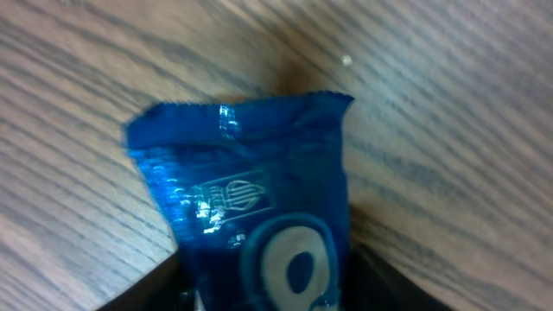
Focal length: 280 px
Query: Measure the gap from the fingertips to the blue packet near column 251, row 215. I need it in cm.
Result: The fingertips are 3.0 cm from the blue packet near column 251, row 215.
